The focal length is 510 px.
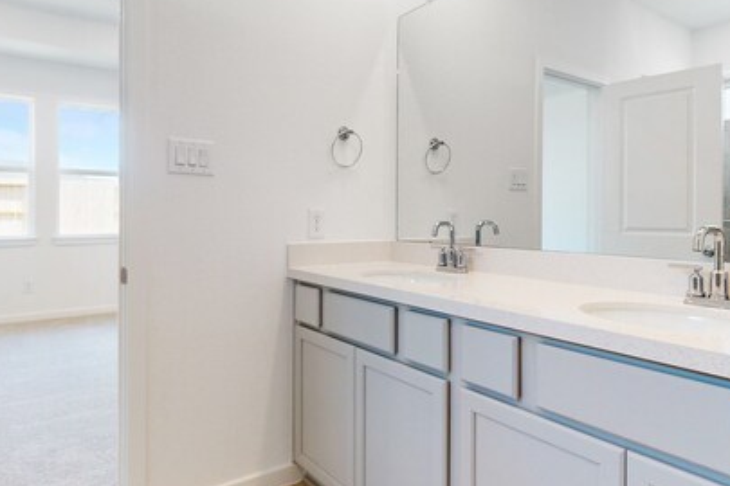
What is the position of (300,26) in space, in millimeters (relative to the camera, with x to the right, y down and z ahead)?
(-270, -899, 2031)

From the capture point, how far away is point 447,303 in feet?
4.42

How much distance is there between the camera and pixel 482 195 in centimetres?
203

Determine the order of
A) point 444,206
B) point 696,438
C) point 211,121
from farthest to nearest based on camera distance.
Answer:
point 444,206 > point 211,121 > point 696,438

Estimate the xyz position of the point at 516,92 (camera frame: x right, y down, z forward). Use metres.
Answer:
(0.57, -0.57, 1.89)

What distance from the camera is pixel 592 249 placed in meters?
1.62

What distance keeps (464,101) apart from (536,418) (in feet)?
4.50

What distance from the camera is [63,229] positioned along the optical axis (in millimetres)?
5030

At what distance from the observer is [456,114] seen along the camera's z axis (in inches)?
84.0

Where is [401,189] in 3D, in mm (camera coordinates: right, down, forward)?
(166, -253, 2353)

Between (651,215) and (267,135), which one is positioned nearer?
(651,215)

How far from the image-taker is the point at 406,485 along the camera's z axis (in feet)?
5.05

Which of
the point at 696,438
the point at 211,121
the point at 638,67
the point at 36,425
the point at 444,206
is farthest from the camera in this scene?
the point at 36,425

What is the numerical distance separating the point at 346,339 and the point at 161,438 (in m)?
0.73

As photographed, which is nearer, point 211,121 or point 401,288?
point 401,288

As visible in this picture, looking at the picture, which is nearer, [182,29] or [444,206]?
[182,29]

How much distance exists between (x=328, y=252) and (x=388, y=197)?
16.6 inches

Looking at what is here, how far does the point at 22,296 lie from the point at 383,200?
4231mm

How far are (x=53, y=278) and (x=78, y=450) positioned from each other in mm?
3198

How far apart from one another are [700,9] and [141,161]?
5.68ft

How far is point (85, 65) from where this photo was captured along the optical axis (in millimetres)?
4866

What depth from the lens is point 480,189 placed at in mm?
2039

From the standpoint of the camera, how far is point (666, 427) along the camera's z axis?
0.93 m
